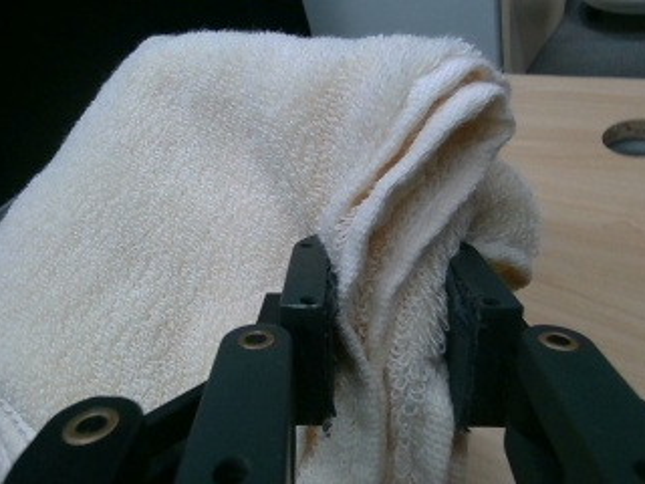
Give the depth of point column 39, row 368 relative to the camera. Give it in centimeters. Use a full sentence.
Relative to the camera, point column 39, row 368 sits at a depth of 12.0 cm.

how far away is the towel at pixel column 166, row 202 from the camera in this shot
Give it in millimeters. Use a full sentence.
In this image, the depth of the towel at pixel column 166, row 202 is roughly 127 mm.

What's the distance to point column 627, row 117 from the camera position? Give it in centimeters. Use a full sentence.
The z-distance from the camera to point column 627, row 117 is 34.0 cm.

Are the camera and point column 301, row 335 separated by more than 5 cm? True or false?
true

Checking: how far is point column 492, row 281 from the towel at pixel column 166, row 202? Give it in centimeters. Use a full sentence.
From point column 492, row 281 to the towel at pixel column 166, row 202 it is 9.2 cm.

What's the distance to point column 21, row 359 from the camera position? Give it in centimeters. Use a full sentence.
Seen from the camera, point column 21, row 359 lies at a depth of 12.2 cm.

